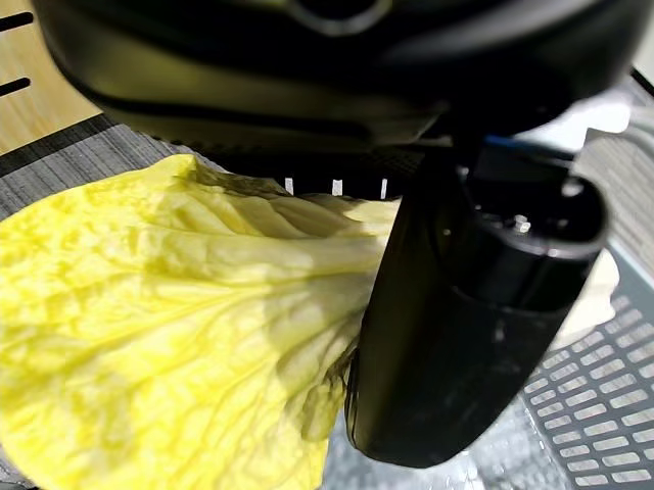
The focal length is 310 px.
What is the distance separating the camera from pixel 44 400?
0.09 m

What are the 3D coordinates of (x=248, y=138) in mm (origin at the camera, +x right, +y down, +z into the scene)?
(-19, -24, 64)

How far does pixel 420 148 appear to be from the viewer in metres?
0.06

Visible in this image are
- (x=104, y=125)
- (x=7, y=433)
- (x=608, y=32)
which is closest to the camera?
(x=608, y=32)

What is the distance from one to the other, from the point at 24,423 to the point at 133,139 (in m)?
0.74

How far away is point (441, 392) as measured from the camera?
0.217 feet

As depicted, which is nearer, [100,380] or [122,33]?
[122,33]

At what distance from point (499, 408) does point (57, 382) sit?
12.4 centimetres

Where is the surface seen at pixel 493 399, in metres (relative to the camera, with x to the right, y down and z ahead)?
(0.031, 0.029, 0.064)

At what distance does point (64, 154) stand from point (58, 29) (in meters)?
0.77

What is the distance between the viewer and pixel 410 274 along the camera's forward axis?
64mm

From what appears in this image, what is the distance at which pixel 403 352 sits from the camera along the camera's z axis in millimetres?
67

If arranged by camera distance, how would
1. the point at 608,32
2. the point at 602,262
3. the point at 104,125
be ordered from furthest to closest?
the point at 104,125, the point at 602,262, the point at 608,32

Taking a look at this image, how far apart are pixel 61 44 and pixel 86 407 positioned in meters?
0.10

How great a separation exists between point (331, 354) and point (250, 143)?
0.196 ft

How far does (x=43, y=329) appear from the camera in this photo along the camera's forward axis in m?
0.10

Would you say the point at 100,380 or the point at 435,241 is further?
the point at 100,380

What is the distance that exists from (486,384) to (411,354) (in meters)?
0.01

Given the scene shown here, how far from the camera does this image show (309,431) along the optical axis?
91mm

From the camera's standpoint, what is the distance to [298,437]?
9.1 centimetres

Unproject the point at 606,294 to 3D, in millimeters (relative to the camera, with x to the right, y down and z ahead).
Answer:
(88, 12, 105)

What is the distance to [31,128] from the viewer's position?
509mm

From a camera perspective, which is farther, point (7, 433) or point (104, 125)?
point (104, 125)
